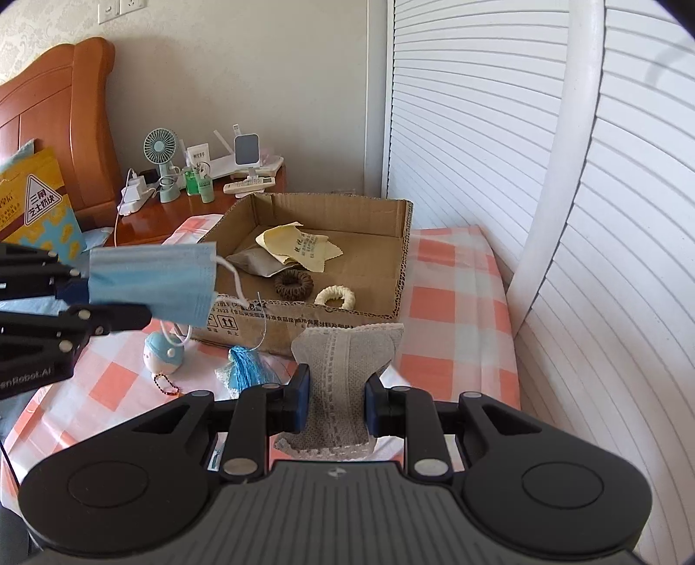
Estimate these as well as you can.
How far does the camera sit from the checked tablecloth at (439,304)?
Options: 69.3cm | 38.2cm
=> 38.2cm
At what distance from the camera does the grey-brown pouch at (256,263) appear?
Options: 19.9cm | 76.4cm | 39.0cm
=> 39.0cm
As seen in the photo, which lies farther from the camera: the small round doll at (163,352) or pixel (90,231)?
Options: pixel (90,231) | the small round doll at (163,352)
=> pixel (90,231)
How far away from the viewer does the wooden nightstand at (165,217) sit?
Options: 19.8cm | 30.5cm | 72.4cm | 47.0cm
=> 72.4cm
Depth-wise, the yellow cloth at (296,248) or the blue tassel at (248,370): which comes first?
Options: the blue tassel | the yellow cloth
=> the blue tassel
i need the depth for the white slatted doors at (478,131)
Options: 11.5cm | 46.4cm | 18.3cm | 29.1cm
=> 46.4cm
